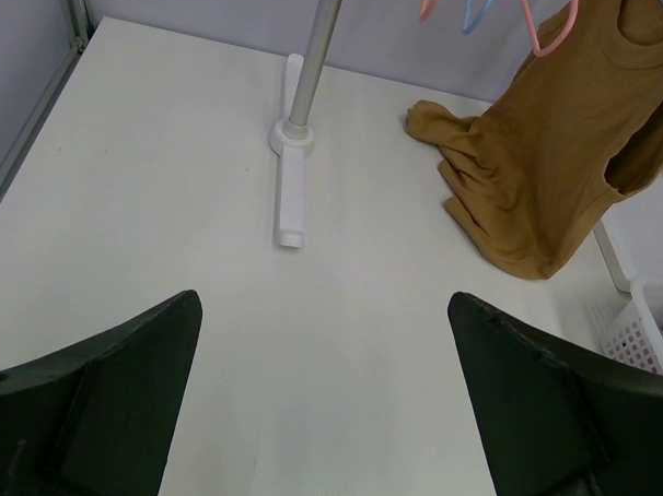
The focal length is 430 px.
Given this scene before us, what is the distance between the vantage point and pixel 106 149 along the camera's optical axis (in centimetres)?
52.2

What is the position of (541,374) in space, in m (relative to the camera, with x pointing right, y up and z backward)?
(0.043, -0.026, -0.087)

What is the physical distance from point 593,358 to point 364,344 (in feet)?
1.25

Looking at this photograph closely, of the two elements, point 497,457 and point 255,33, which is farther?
point 255,33

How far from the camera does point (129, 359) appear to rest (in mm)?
97

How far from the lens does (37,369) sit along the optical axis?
0.268 ft

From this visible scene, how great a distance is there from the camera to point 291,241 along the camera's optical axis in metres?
0.49

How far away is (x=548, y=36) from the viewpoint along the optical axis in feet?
1.98

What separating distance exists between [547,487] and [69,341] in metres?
0.42

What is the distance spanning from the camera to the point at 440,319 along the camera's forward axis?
0.50 metres

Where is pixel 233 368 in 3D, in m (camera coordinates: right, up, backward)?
(-0.094, -0.117, -0.411)

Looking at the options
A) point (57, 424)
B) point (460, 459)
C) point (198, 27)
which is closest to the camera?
point (57, 424)

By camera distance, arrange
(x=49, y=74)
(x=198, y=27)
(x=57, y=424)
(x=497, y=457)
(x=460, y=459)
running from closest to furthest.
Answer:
(x=57, y=424) < (x=497, y=457) < (x=460, y=459) < (x=49, y=74) < (x=198, y=27)

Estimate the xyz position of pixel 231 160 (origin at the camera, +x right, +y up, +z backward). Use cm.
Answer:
(-13.1, 11.6, -56.1)

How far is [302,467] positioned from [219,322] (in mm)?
159

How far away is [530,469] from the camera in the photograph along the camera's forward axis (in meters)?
0.09

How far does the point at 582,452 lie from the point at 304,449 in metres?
0.35

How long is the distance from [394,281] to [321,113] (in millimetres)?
304

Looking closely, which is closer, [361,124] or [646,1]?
[646,1]

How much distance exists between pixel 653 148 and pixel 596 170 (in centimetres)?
5.4

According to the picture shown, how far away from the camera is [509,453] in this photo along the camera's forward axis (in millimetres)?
103

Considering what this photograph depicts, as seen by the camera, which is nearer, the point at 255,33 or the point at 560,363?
the point at 560,363

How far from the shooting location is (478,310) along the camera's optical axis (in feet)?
0.41
